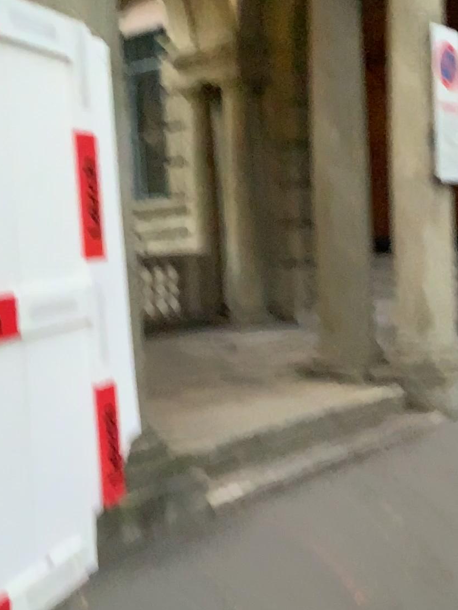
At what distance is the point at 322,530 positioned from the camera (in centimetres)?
395

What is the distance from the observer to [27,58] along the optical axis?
9.97ft

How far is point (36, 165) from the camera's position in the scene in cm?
310

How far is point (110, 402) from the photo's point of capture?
11.6 ft

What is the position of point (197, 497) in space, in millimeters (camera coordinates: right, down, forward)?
(-142, 885, 4062)

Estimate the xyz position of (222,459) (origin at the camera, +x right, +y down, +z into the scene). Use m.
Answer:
(-0.03, 0.81, 4.61)

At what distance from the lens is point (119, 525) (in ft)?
12.1

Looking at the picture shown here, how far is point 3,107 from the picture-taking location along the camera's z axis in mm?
2916

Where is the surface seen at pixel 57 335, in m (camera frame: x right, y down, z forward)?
(-0.62, 0.11, 3.22)

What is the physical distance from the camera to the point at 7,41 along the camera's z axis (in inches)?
115

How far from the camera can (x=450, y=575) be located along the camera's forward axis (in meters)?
3.37

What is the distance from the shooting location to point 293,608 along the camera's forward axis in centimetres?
313
